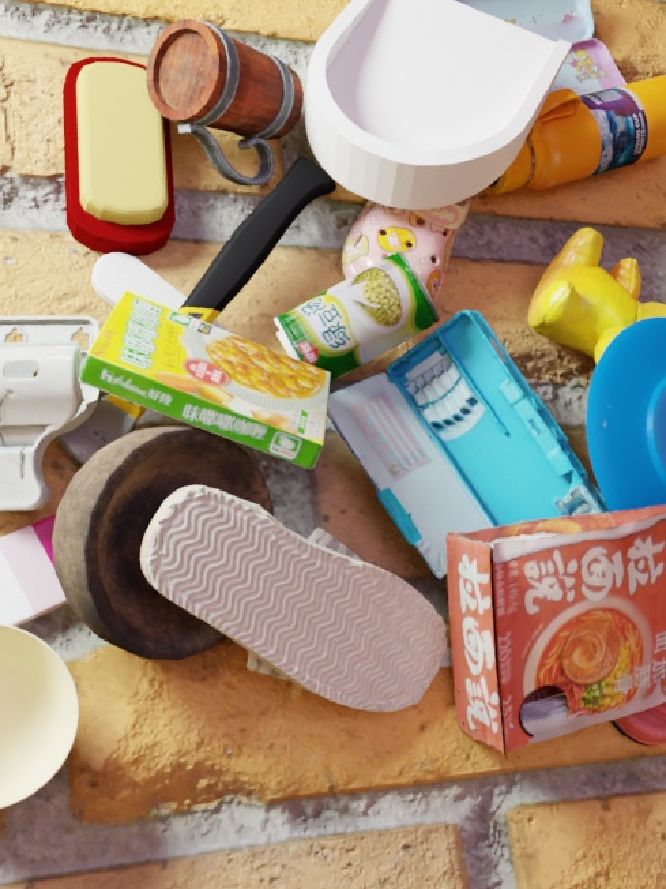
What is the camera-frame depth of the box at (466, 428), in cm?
102.6
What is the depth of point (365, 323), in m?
0.973
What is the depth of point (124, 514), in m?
0.839
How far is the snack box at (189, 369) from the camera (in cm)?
90.0
